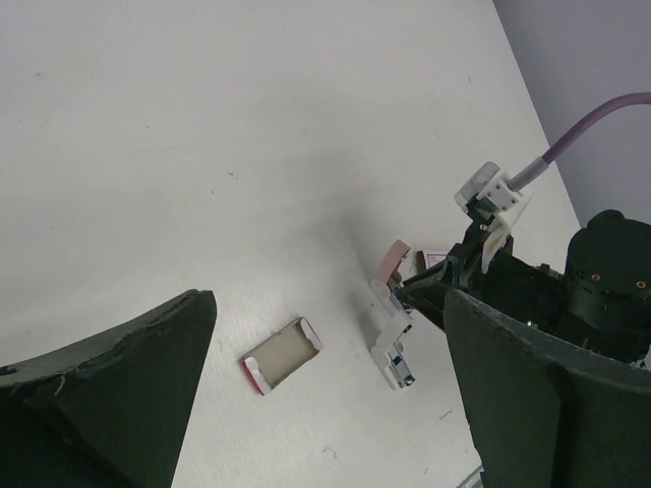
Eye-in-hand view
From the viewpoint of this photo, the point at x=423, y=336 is 479 millimeters away.
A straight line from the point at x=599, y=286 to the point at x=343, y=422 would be 269 millimeters long.
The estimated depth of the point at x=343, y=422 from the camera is 402 millimeters.
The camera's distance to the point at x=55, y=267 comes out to 307 millimeters.
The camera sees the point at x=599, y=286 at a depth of 239 millimeters.
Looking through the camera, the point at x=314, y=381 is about 396 millimeters away.
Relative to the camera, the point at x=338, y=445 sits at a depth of 394 millimeters.
